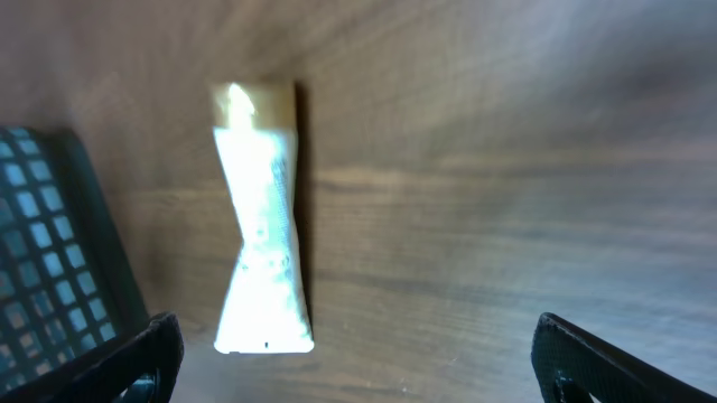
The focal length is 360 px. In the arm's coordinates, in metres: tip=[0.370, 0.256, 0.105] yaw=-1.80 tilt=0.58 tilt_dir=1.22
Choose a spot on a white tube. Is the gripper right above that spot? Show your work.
White tube: pixel (264, 320)
Going straight down, the gripper lands at: (479, 203)
Gap right in the image: about -0.132 m
Gap up in the image: about -0.110 m
Image right, in the arm's axes = (cos(yaw), sin(yaw)) = (cos(-1.80), sin(-1.80)) = (-0.227, -0.974)
Image up, in the arm's axes = (-sin(yaw), cos(yaw)) = (0.974, -0.227)
Move = gap right * image right + gap up * image up = -0.132 * (-0.227, -0.974) + (-0.110) * (0.974, -0.227) = (-0.077, 0.154) m
Target = tip + move = (0.370, 0.256) + (-0.077, 0.154) = (0.293, 0.410) m
Length of the move = sqrt((-0.077)^2 + 0.154^2) = 0.172 m
Lined up (within 0.02 m)? 0.172 >= 0.02, so no
